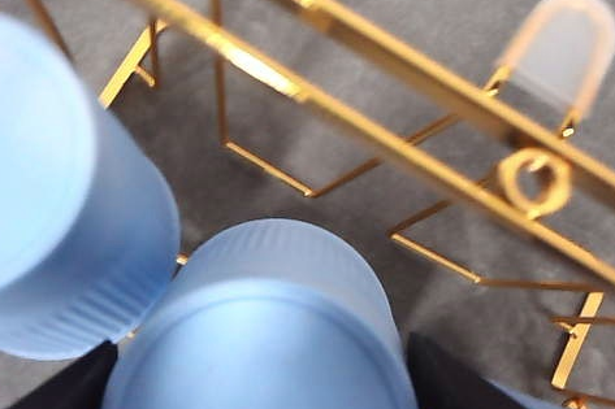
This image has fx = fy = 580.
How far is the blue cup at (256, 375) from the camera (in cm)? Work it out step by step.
Real size ≈ 5.0 cm
Endpoints: (112, 375), (407, 375)
Size in pixels = 407 - 112 = 295 px
Depth = focal length * real size / size in pixels = 580 * 5.0 / 295 = 9.8 cm
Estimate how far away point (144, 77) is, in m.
0.256
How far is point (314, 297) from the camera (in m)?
0.101
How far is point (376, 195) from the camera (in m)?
0.257
